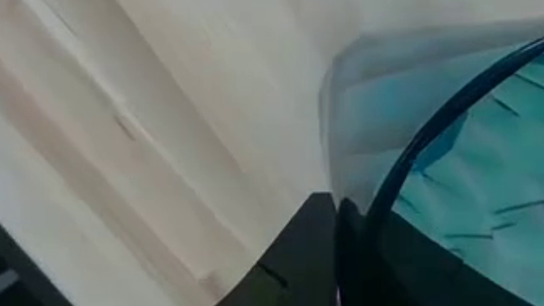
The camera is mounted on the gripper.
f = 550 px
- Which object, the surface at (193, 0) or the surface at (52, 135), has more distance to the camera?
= surface at (52, 135)
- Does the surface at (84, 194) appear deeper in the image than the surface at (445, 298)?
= Yes
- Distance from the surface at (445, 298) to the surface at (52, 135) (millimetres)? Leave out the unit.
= 356
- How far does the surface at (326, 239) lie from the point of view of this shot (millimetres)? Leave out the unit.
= 84
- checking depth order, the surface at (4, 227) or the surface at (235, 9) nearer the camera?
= surface at (235, 9)
